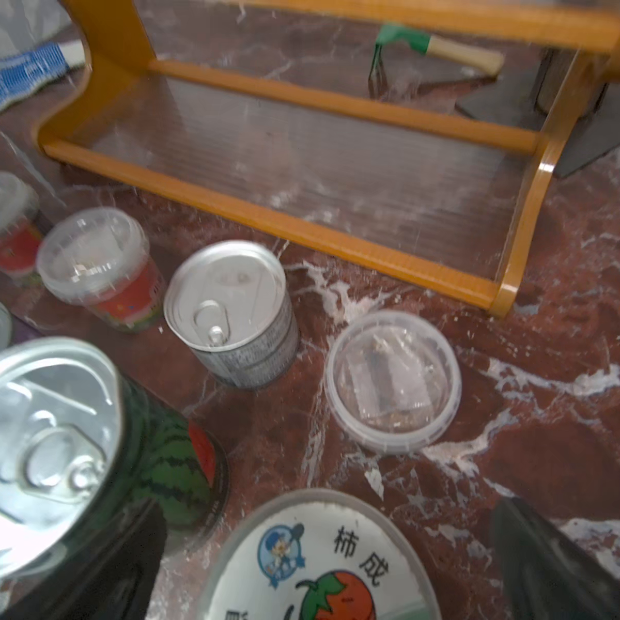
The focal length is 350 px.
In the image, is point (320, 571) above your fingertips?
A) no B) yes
A)
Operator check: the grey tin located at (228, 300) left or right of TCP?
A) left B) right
A)
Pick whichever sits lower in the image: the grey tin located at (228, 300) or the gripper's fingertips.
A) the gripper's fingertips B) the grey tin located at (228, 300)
A)
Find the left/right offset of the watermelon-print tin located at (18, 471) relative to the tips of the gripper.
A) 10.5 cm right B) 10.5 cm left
B)
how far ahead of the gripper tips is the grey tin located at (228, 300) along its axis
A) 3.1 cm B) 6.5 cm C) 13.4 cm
C)
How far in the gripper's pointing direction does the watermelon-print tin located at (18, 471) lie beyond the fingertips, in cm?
2.0 cm.
